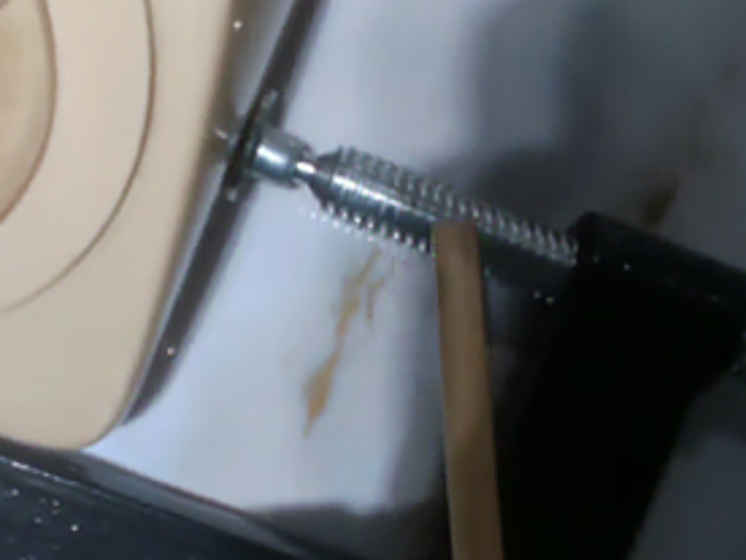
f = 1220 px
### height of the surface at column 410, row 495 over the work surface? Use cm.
0.0 cm

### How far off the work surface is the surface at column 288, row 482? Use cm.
0.0 cm

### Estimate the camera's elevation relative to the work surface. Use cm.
27.7 cm

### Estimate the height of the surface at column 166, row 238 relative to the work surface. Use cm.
6.4 cm

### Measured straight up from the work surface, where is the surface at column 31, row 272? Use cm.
6.3 cm

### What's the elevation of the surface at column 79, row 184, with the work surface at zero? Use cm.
7.1 cm

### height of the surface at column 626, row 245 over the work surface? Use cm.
2.5 cm

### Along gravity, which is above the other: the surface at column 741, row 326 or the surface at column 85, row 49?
the surface at column 85, row 49

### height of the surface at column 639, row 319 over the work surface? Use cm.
2.6 cm

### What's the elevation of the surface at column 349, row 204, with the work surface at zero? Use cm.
1.9 cm

